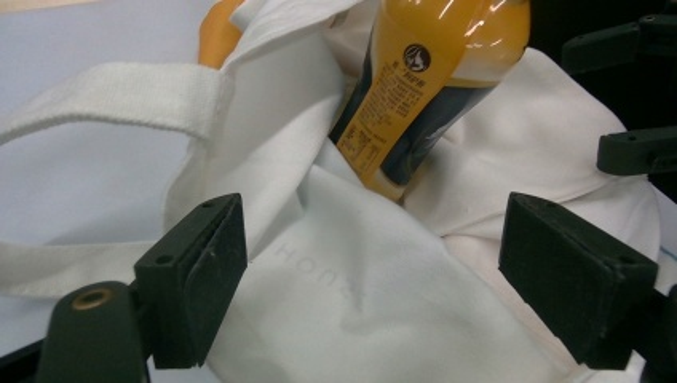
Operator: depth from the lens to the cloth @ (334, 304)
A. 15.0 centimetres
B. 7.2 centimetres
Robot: A. 15.0 centimetres
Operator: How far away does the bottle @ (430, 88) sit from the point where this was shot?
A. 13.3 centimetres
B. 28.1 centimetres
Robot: A. 13.3 centimetres
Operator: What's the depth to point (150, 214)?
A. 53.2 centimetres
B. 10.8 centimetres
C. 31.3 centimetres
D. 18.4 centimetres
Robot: D. 18.4 centimetres
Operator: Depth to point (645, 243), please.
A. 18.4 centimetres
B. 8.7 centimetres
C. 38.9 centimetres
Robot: A. 18.4 centimetres
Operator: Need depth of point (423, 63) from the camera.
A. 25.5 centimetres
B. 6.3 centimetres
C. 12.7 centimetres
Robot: C. 12.7 centimetres
